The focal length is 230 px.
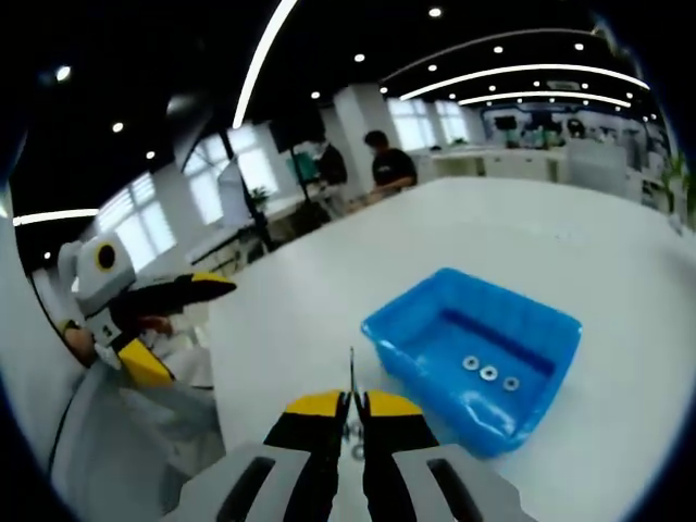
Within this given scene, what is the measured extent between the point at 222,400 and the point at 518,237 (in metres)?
0.547

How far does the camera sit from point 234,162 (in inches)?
25.63

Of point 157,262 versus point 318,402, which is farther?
point 157,262

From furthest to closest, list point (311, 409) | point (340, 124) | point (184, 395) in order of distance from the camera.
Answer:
point (340, 124), point (184, 395), point (311, 409)

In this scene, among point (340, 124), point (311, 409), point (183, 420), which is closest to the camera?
point (311, 409)

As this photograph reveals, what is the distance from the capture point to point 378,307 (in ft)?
1.027

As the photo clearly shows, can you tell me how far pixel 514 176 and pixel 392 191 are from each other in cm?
141.7

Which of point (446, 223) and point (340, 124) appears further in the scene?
point (340, 124)

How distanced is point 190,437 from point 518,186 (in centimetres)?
105.4

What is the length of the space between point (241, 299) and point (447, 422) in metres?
0.469

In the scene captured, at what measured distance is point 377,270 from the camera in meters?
0.406

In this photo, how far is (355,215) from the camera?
2.662 feet

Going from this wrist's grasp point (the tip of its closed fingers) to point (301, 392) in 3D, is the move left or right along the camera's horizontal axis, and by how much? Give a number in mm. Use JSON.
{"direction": "left", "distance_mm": 56}

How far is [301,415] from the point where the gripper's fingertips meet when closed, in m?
0.058

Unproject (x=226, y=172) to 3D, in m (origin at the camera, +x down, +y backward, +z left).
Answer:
(-0.406, -0.729, 0.480)

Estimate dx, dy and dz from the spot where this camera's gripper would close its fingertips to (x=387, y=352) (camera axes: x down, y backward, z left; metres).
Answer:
(0.001, -0.057, -0.026)

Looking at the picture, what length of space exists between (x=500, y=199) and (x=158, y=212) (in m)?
4.358

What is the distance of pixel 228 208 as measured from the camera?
2.691 feet

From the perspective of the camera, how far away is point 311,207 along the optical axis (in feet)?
6.186

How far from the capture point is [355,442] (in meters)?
0.157

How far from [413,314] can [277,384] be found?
0.173 metres

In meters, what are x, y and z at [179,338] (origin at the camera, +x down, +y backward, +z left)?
(0.293, -0.852, 0.818)

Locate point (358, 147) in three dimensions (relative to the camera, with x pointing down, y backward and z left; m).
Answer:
(-2.246, -3.526, -0.124)

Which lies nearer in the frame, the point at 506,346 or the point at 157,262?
the point at 506,346

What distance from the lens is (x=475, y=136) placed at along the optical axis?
501.3 cm

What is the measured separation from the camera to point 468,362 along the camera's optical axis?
0.186 m

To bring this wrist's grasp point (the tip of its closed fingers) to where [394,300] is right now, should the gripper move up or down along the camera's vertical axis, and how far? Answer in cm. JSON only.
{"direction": "up", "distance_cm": 3.9}
